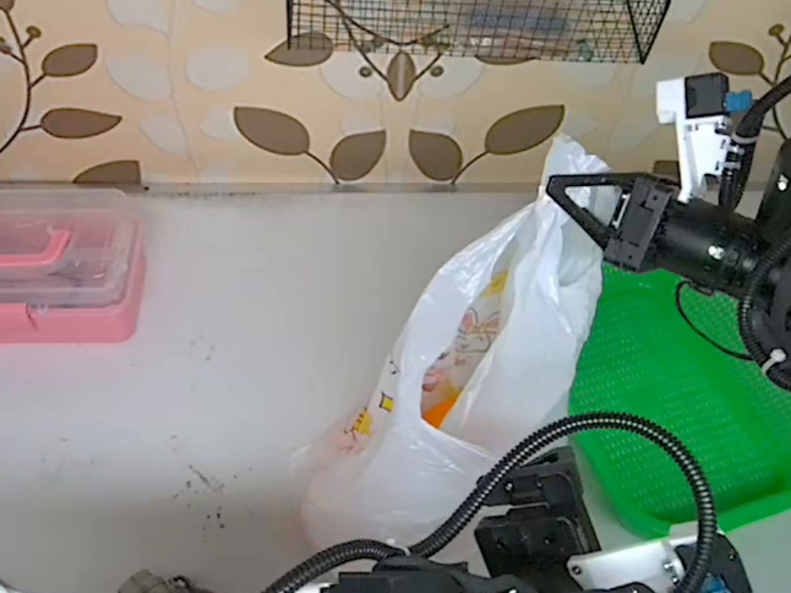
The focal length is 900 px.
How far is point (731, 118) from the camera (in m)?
0.638
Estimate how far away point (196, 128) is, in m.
1.193
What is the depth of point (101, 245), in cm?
101.3
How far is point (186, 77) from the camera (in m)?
1.131
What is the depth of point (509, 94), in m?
1.148
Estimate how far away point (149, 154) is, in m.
1.233
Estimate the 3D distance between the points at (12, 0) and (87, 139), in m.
0.214
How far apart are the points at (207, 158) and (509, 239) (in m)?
0.612
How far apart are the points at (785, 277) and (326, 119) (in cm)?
71.3
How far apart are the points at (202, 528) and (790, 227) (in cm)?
62.5
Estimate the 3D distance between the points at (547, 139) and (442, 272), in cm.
54.8
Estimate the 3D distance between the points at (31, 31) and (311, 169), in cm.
39.9
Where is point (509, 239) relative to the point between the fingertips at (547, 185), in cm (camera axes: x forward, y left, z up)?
1.5, 2.7, -4.2
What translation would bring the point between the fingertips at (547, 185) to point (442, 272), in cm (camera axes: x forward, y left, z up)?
2.1, 8.1, -6.9
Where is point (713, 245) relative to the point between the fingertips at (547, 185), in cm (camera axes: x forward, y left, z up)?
-8.8, -9.5, -5.1
